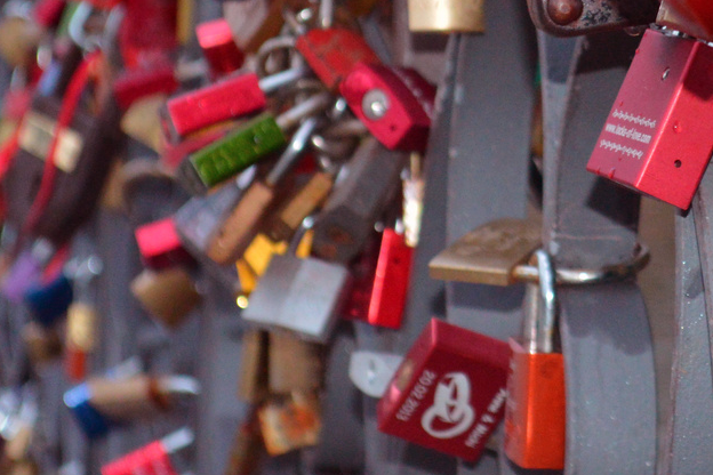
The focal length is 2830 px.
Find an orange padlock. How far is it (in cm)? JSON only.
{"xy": [537, 379], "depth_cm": 78.0}
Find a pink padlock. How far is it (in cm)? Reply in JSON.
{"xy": [667, 115], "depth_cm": 65.9}
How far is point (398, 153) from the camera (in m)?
0.92
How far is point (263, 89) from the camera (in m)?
0.95
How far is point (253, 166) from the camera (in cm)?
96.1
